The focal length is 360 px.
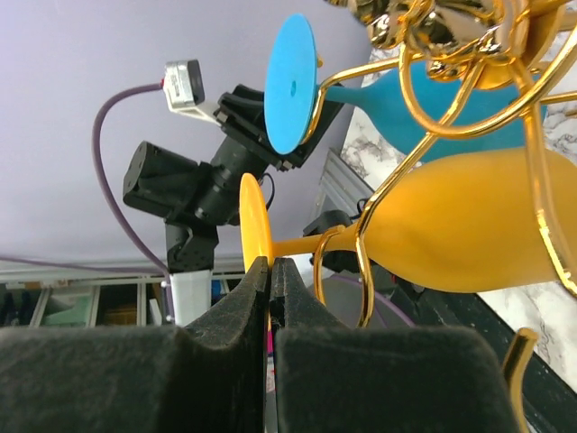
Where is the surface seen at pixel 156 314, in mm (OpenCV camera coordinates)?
(-939, 675, 2481)

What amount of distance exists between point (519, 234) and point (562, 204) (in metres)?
0.02

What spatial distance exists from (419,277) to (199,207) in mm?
282

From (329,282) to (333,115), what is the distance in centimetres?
52.3

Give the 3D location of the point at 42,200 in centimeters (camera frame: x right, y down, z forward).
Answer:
(-46.4, -3.3, 65.9)

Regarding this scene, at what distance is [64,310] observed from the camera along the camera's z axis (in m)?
2.41

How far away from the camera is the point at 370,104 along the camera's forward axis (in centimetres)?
23.1

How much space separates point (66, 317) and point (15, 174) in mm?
2177

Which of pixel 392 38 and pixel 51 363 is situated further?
pixel 392 38

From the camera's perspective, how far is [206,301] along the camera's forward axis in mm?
512

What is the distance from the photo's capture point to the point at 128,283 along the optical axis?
263.2cm

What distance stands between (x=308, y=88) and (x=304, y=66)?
0.044ft

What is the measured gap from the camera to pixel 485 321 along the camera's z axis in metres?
0.42

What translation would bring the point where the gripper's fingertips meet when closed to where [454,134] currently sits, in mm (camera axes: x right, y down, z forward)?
(57, -43, -42)

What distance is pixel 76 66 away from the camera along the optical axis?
0.56 metres

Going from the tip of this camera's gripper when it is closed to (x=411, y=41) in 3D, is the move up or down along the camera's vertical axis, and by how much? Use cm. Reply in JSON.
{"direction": "up", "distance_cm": 6.7}

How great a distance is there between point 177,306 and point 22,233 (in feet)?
1.36

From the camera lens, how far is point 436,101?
0.21 meters

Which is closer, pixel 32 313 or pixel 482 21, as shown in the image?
pixel 482 21

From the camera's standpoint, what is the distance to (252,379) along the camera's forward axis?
63 millimetres

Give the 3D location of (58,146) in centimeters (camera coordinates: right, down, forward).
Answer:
(-40.6, -12.5, 61.4)

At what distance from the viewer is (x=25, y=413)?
30mm

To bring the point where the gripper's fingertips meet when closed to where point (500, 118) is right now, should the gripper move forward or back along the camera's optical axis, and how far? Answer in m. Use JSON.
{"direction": "back", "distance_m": 0.056}

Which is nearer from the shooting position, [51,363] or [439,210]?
[51,363]

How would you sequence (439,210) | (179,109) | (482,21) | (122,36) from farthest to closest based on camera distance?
(122,36)
(179,109)
(439,210)
(482,21)

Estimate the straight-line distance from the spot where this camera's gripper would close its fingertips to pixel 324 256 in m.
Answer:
0.37

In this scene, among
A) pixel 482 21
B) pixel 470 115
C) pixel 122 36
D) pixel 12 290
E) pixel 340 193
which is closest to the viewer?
pixel 482 21
